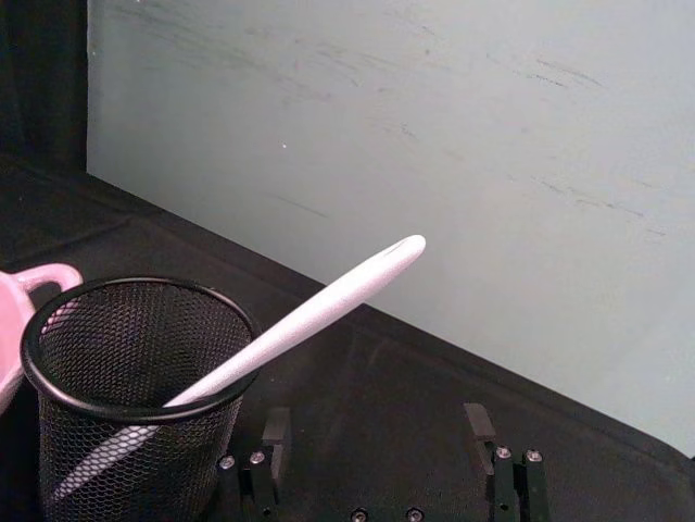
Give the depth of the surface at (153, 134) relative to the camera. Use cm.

81.3

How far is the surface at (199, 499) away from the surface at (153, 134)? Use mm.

764

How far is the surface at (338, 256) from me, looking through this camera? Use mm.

785

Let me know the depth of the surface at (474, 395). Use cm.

37.1

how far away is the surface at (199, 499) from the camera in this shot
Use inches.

8.2

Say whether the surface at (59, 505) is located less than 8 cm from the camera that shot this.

No.

